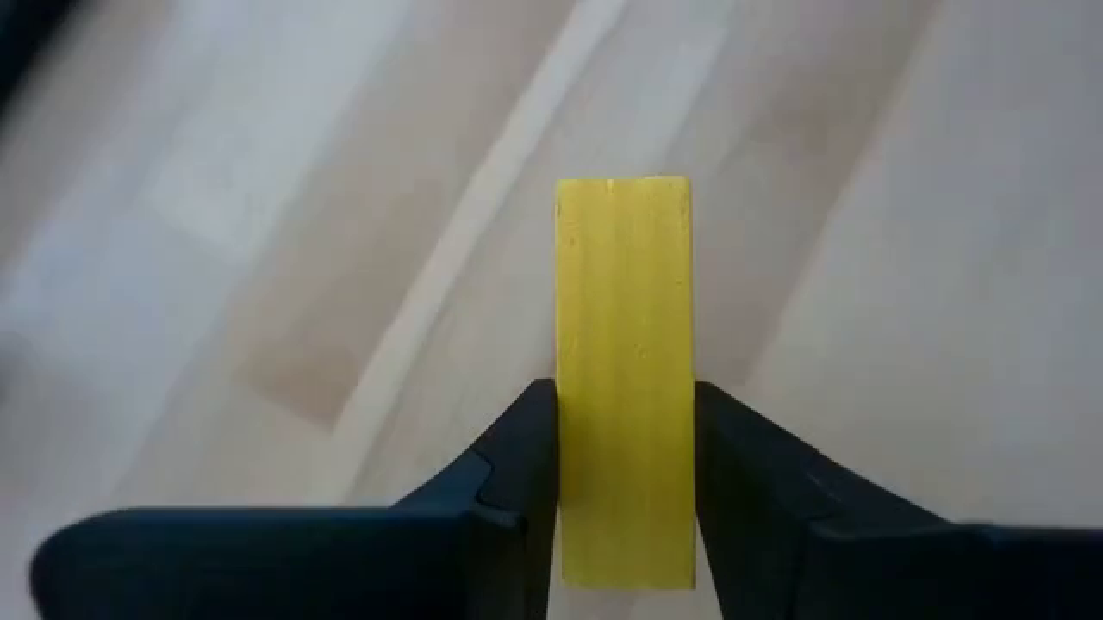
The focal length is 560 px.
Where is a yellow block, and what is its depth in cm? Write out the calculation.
Position in the image: (623, 216)
Edges: (557, 383), (693, 383)
Size in the image = 693 - 557 = 136 px
Real size ~ 2.3 cm
Distance = focal length * real size / size in the image = 560 * 2.3 / 136 = 9.5 cm
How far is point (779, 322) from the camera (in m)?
0.14
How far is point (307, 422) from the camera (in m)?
0.15
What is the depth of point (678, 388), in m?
0.10
